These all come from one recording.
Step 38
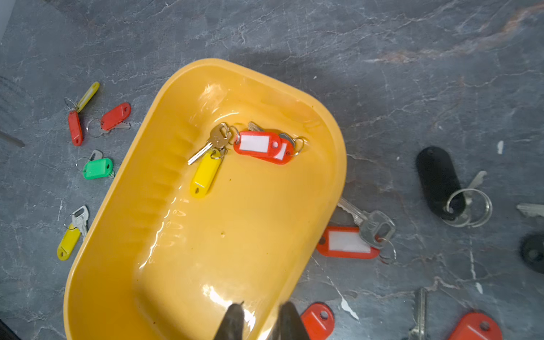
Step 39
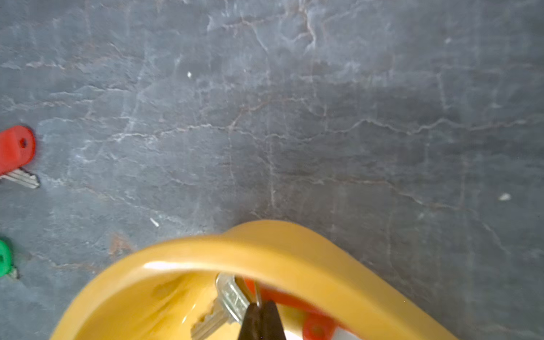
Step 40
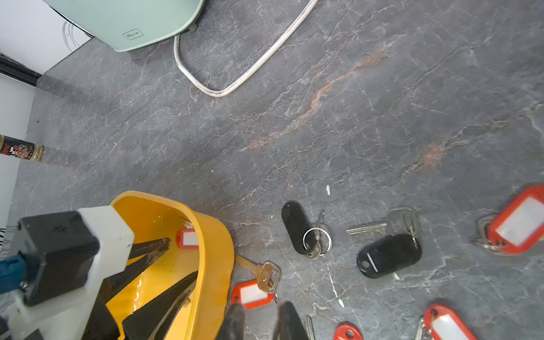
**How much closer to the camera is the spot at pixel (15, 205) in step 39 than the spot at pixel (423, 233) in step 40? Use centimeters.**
5.0 cm.

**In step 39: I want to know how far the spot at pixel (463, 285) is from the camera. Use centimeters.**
About 9.8 cm.

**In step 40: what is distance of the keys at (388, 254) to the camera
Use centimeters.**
About 19.7 cm.

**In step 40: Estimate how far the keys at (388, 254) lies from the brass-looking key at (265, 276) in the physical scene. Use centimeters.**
About 11.3 cm.

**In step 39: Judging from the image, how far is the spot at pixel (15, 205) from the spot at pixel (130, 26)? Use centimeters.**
About 12.6 cm.

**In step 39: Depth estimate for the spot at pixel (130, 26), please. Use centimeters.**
About 12.0 cm.

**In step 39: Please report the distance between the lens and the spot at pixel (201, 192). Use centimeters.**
About 11.8 cm.

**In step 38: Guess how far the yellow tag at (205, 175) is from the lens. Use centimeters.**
About 23.8 cm.

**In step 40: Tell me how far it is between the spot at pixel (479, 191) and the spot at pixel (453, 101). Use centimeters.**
About 6.8 cm.

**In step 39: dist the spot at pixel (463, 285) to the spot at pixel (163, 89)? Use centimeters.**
About 15.2 cm.

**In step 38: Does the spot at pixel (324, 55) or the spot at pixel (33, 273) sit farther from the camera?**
The spot at pixel (33, 273).

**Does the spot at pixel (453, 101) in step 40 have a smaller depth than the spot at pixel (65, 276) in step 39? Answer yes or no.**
No.

